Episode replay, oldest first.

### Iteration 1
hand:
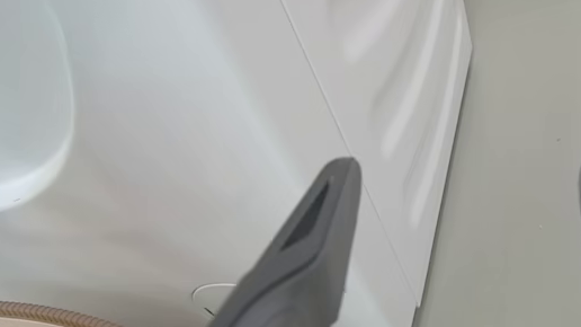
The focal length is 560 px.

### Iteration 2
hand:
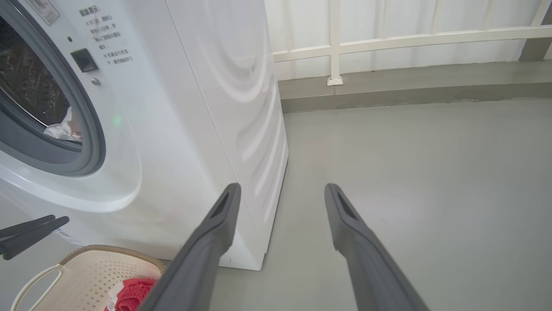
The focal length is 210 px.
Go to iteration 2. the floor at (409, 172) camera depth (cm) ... 64.7
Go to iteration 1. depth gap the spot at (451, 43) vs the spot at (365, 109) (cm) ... 24.3
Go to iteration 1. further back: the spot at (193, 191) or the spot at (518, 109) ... spot at (518, 109)
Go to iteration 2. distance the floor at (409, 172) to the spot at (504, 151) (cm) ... 31.7
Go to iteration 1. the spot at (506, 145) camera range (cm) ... 62.4
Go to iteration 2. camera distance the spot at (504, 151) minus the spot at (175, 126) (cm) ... 40.1
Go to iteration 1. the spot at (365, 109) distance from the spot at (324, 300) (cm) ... 32.3
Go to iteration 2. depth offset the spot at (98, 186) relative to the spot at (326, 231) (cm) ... -16.2
